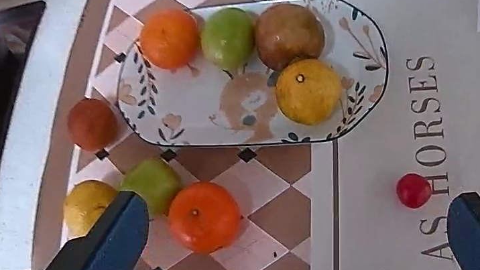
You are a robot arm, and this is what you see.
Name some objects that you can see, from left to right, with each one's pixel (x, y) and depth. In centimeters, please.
- yellow orange fruit: [87, 201]; 33.1 cm
- green apple: [153, 179]; 34.4 cm
- green apple: [228, 37]; 38.6 cm
- brown kiwi fruit: [285, 33]; 36.8 cm
- yellow orange fruit: [308, 92]; 34.3 cm
- small red ball: [413, 191]; 32.8 cm

